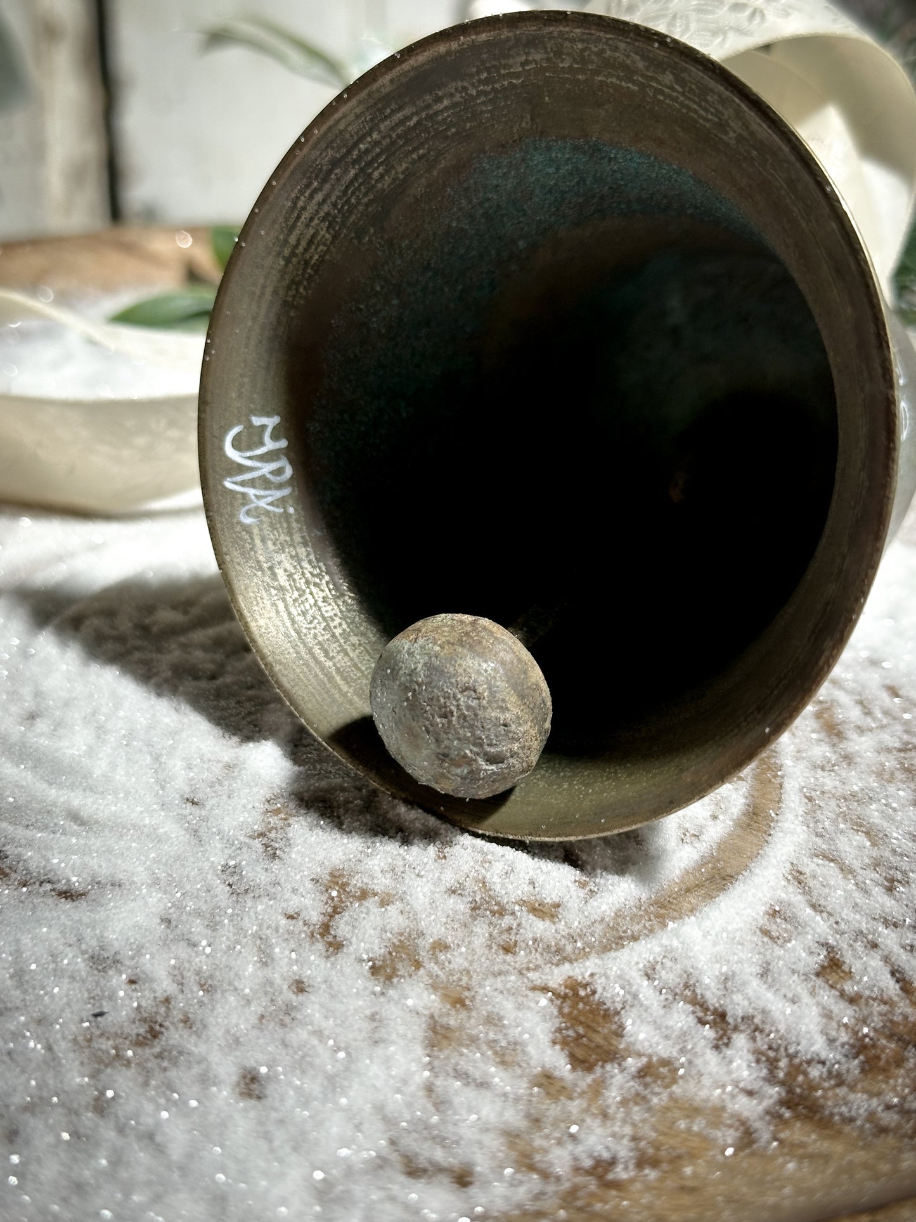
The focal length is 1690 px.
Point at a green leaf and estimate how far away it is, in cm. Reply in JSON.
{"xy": [280, 49], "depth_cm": 36.9}
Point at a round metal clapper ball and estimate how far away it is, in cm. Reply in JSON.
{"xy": [461, 705], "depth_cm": 15.3}
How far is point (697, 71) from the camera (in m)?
0.141
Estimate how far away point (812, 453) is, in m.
0.191
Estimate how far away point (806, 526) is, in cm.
18.8
